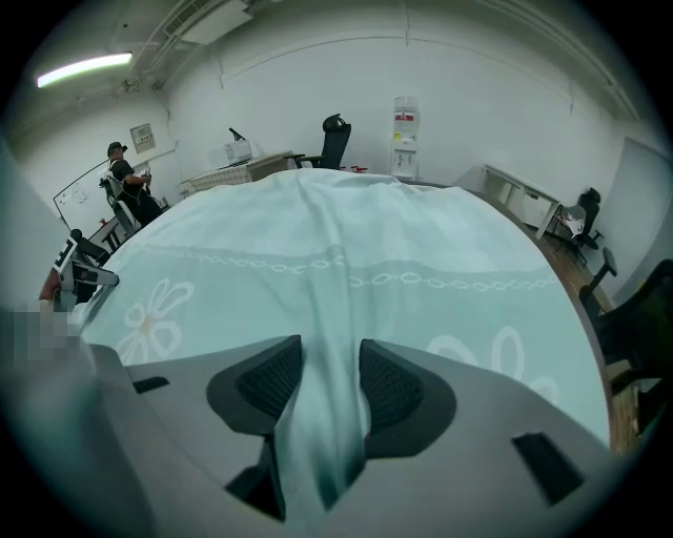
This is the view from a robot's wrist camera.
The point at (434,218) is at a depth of 0.20 meters.
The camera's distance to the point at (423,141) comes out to 1.44 meters.
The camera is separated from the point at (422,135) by 1.40 meters.
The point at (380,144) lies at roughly 1.62 meters from the camera.
